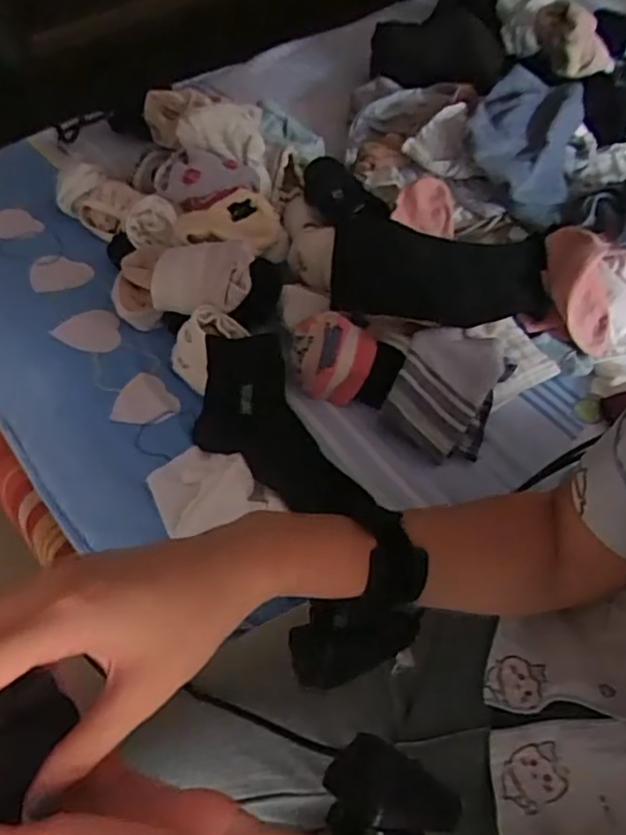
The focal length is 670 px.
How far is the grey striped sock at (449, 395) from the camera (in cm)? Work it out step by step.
Edge pixels: (466, 330), (426, 456)
Real size ≈ 12.3 cm
Size in the image = √((466 − 426)² + (456 − 330)²) = 132 px
Distance from the camera = focal length × real size ÷ size in the image = 670 × 12.3 ÷ 132 = 62.4 cm
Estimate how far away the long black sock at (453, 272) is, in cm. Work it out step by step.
Edge pixels: (331, 262), (543, 286)
Real size ≈ 21.2 cm
Size in the image = √((543 − 331)² + (286 − 262)²) = 213 px
Distance from the camera = focal length × real size ÷ size in the image = 670 × 21.2 ÷ 213 = 66.7 cm
